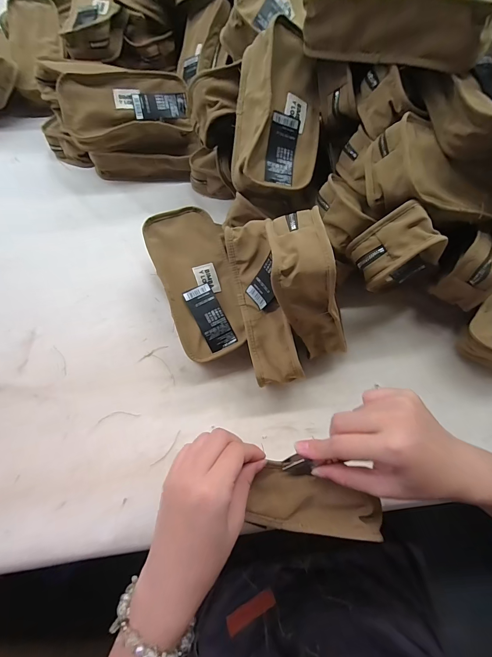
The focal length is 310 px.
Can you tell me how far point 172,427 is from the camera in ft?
1.220

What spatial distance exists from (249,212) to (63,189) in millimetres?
367

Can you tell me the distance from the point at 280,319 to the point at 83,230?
38.6 centimetres

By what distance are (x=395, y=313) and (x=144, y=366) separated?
0.369m

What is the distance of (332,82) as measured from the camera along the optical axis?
0.378 meters

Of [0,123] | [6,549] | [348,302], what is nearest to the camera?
[6,549]

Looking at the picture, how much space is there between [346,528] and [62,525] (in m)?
0.291

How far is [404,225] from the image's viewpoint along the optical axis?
0.303m

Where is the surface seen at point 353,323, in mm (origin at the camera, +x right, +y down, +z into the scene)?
(157, -7, 447)

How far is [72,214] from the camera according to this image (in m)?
0.519

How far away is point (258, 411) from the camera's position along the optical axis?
381 mm

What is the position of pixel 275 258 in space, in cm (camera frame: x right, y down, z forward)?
(2.6, -6.3, 27.2)

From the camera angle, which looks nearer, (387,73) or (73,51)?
(387,73)

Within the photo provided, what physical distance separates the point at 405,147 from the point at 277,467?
0.327m

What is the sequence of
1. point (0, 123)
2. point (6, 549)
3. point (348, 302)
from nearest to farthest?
point (6, 549)
point (348, 302)
point (0, 123)

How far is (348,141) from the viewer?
0.382 meters

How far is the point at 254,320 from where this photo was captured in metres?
0.346

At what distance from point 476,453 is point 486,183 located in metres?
0.314

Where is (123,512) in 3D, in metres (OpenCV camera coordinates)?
(-0.131, 0.197, 0.328)

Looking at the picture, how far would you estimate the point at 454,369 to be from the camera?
416 millimetres

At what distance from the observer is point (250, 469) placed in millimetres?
259

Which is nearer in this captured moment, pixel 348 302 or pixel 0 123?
pixel 348 302

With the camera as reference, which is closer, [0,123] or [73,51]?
[73,51]
